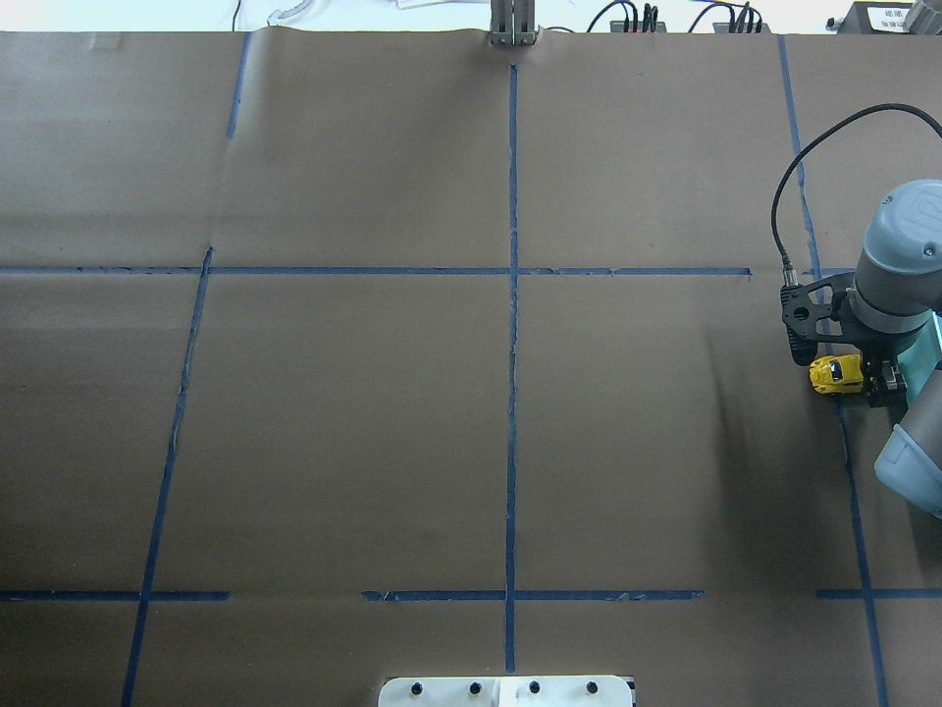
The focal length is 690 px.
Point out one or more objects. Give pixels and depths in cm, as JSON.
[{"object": "aluminium frame post", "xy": [512, 22], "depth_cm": 99.3}]
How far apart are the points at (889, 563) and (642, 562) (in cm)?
27.8
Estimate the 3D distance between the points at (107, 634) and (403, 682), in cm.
32.5
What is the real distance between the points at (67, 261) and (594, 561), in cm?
77.1
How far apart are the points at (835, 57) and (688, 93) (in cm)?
23.9
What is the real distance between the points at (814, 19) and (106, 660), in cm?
139.3
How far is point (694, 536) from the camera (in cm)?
78.5
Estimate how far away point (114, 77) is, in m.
1.003
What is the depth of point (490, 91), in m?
0.998
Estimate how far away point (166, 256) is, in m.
0.899
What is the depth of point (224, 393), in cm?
83.0
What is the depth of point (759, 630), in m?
0.745
